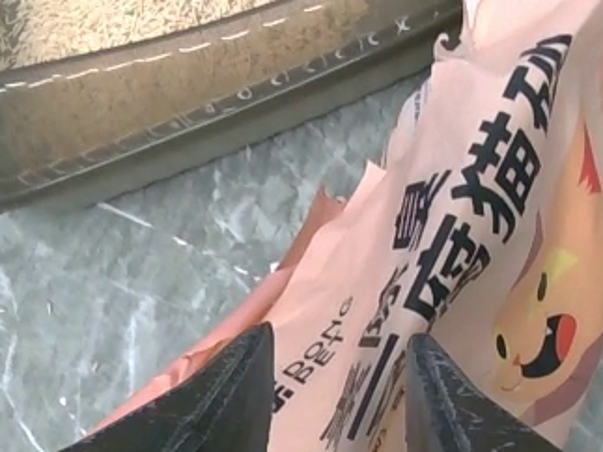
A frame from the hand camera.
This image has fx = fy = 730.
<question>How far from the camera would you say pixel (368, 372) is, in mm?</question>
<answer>approx. 175 mm</answer>
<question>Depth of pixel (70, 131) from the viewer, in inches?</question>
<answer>approx. 13.6 in</answer>
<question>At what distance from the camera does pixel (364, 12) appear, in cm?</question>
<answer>approx. 32.9 cm</answer>
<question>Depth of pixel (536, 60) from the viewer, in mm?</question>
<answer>approx. 191 mm</answer>
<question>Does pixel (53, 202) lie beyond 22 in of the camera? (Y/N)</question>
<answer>N</answer>
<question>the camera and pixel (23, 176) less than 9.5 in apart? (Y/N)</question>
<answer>N</answer>
